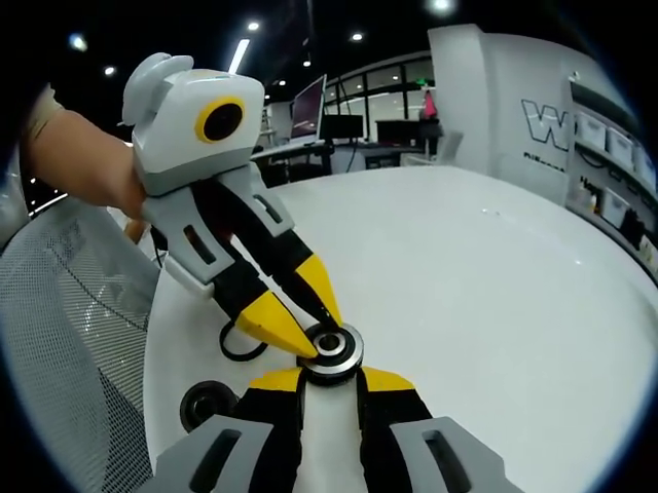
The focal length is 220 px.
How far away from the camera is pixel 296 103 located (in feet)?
2.448

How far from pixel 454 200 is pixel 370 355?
41.5 centimetres

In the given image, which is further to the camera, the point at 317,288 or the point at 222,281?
the point at 317,288

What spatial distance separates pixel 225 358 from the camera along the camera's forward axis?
5.42 inches

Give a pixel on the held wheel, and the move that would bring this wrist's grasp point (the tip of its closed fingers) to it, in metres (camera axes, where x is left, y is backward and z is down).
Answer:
(334, 350), offset (0.003, 0.005, -0.008)

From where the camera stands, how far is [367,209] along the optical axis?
0.370 m

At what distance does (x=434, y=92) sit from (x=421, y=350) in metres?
2.643

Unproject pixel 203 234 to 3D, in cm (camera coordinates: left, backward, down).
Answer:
(6.6, -9.8, -1.3)

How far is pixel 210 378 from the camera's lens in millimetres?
122

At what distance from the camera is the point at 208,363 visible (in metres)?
0.133

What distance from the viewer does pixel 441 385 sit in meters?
0.111

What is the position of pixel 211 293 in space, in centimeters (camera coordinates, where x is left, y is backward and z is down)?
(6.0, -9.5, 1.6)

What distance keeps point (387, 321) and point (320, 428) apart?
9.5cm

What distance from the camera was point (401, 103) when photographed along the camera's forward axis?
107.06 inches

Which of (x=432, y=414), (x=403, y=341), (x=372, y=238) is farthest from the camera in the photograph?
(x=372, y=238)

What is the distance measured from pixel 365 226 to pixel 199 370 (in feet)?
0.890

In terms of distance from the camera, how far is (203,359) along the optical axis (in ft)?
0.441

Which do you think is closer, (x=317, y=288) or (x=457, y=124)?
(x=317, y=288)
